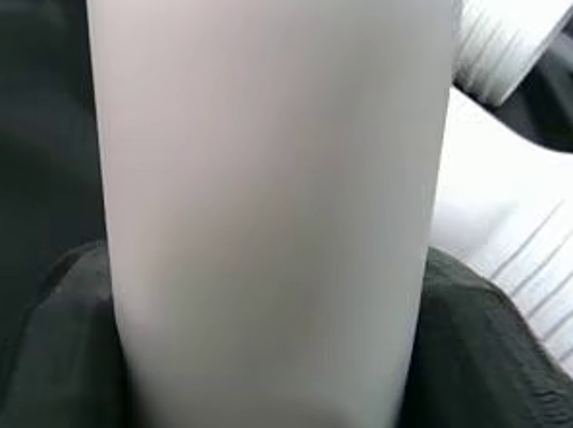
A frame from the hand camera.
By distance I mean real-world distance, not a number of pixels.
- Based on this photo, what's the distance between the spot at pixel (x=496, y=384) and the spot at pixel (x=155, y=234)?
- 0.030m
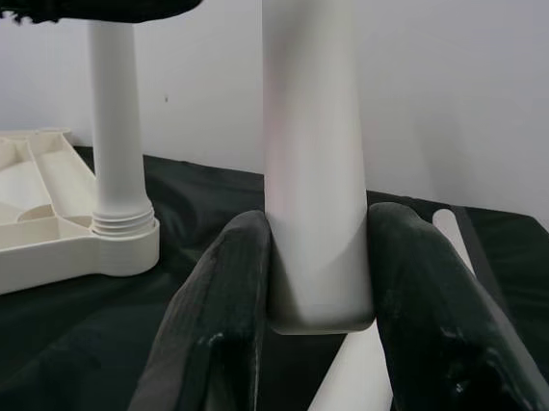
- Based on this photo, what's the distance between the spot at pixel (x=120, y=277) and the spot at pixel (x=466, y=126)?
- 0.424m
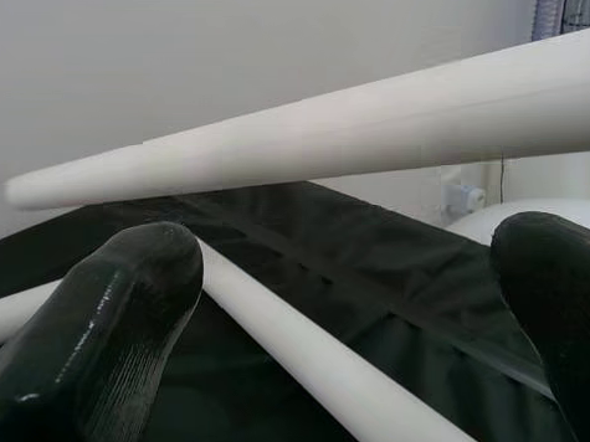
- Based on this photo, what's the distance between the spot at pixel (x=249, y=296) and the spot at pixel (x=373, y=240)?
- 0.139m
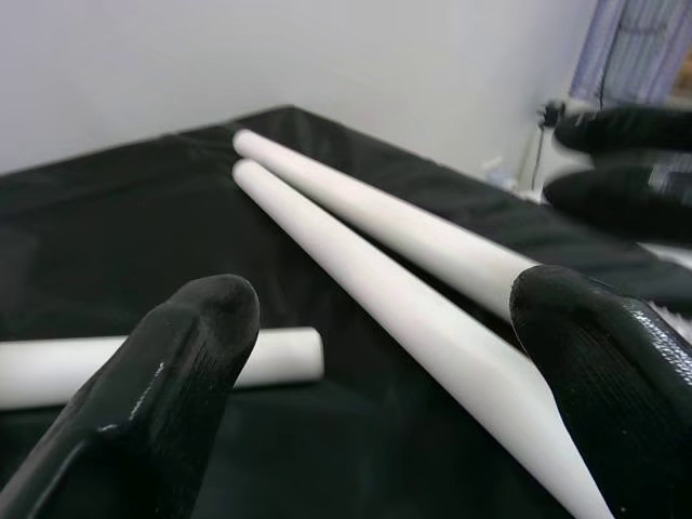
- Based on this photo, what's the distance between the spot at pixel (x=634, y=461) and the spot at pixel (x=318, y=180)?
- 0.272m
